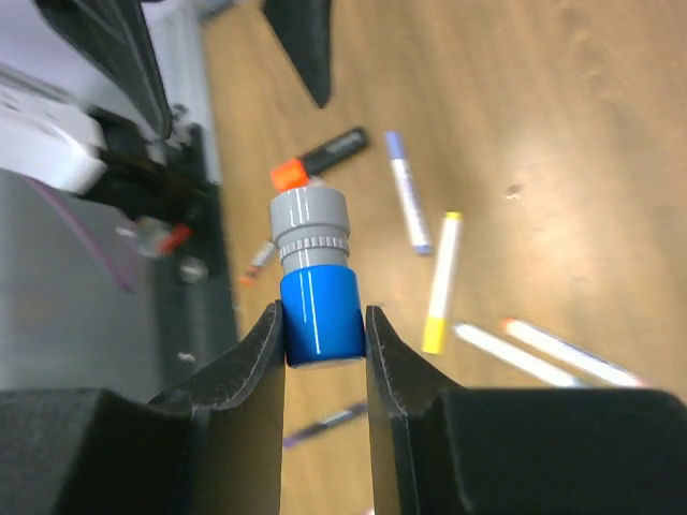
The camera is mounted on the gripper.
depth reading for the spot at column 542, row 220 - 13.4 in.
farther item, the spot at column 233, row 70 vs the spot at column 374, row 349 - The spot at column 233, row 70.
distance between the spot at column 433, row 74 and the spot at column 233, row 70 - 10.2 in.
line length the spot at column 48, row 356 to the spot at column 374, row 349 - 26.3 in.
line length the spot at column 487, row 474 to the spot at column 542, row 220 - 13.7 in.
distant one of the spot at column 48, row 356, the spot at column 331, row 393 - The spot at column 48, row 356.
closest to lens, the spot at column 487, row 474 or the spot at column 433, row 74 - The spot at column 487, row 474.
